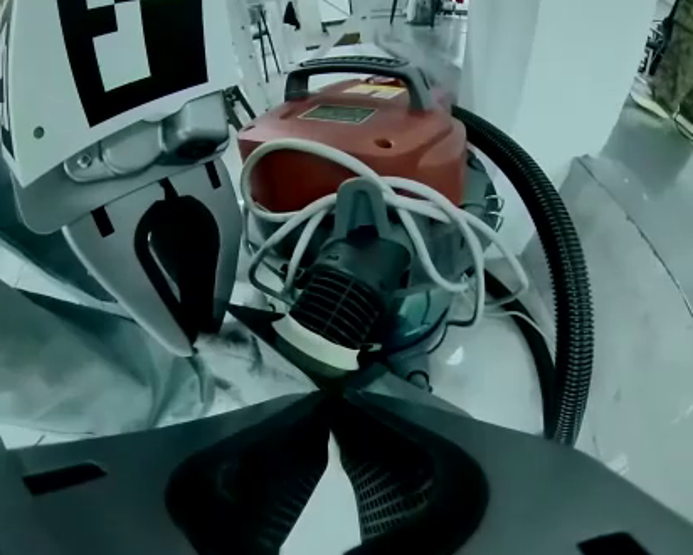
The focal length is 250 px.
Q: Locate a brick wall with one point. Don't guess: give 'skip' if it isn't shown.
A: skip
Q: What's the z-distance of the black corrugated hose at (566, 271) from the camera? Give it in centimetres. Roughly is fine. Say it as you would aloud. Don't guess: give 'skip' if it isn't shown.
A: Twenty centimetres.
